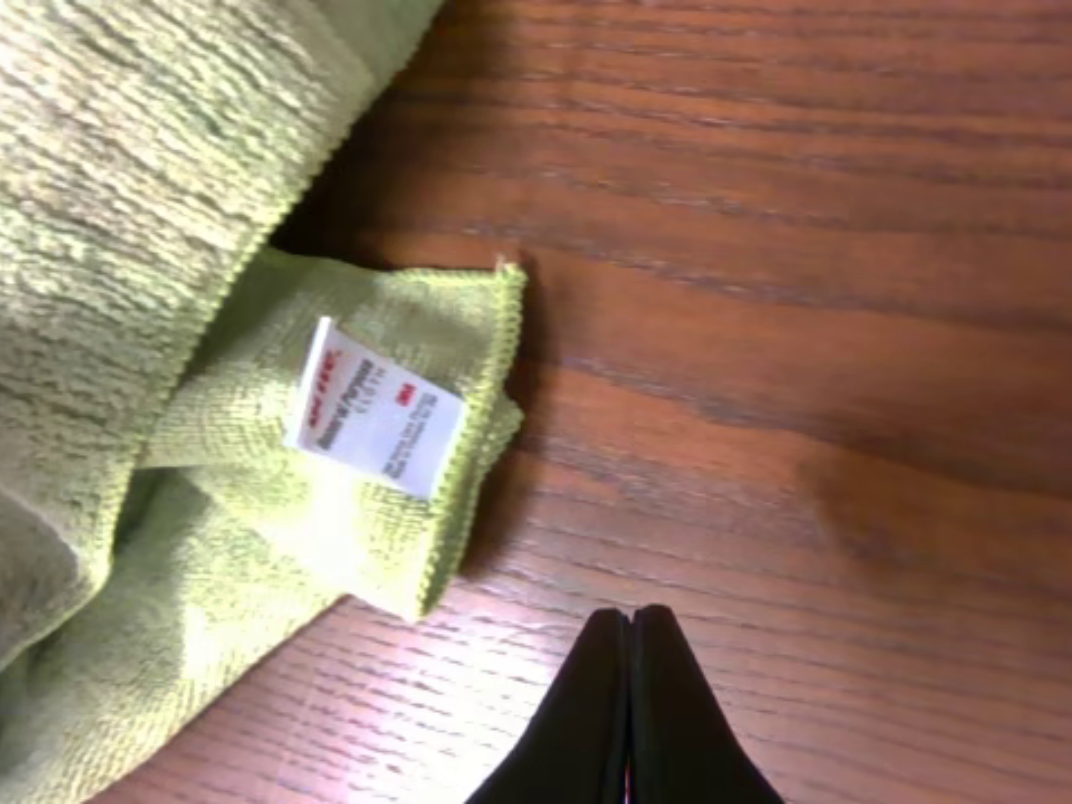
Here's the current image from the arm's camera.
Would you need to subtract from the small white tag at (374, 416)'s x-coordinate to reach the centre's x?
no
Which image direction, right or left, takes a centred tool away from the cloth at (155, 539)?
right
